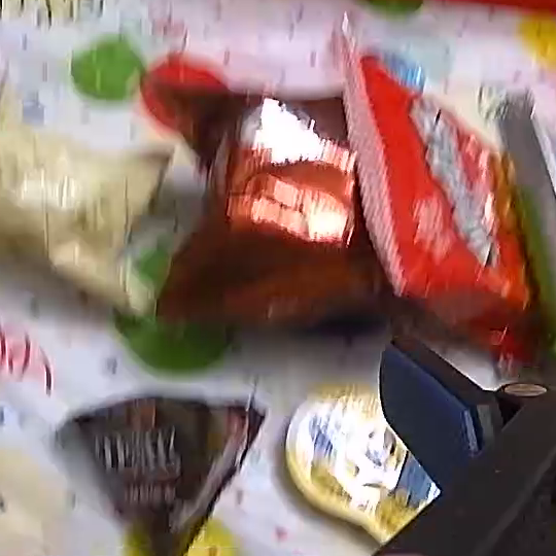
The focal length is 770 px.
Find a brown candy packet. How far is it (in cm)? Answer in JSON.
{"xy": [168, 456], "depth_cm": 20.8}
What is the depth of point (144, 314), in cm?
25.7
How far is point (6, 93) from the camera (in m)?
0.326
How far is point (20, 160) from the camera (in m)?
0.250
